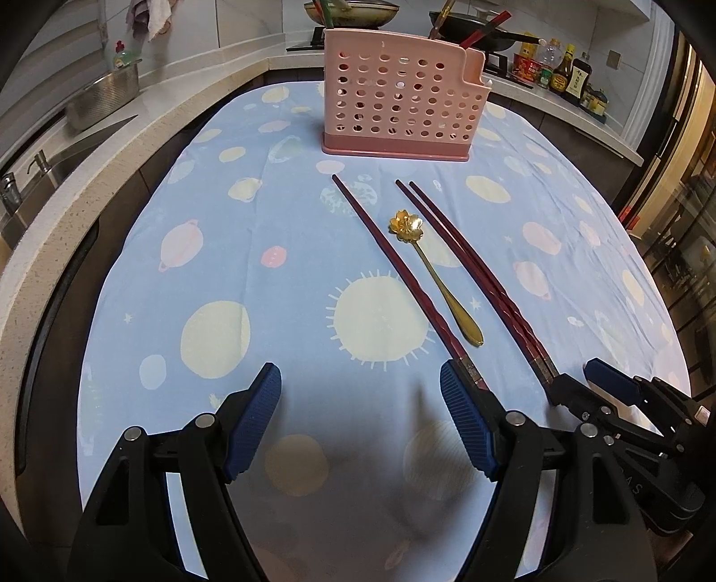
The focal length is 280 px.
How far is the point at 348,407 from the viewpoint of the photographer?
142 mm

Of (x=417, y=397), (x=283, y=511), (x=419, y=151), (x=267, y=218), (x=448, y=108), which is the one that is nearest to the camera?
(x=283, y=511)

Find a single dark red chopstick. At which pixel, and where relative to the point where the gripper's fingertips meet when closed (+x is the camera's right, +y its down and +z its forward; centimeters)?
(398, 264), offset (2.8, -5.3, 6.5)

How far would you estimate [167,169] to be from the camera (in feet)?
1.015

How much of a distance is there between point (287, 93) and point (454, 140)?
0.323m

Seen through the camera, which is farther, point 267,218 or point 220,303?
point 267,218

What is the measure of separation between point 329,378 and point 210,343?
79 millimetres

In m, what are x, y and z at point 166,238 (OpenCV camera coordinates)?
(-0.172, -0.046, 0.199)

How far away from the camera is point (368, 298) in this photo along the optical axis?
181 mm

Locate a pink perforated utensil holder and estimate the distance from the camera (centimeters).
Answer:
[402, 114], 24.5 centimeters

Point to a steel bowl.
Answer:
(103, 93)

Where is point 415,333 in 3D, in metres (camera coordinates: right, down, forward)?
(0.036, 0.027, 0.169)

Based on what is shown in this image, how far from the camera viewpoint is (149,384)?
0.133 meters

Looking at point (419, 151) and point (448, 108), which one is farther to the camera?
point (419, 151)

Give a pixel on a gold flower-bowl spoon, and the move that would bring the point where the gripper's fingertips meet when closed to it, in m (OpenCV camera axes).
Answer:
[434, 278], offset (0.055, -0.044, 0.064)

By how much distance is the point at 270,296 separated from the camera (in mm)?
177

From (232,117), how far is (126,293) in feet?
1.091

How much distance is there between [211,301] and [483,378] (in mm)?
187

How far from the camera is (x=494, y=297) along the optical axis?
186mm

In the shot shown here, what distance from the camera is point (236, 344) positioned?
0.512ft

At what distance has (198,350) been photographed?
0.151 metres
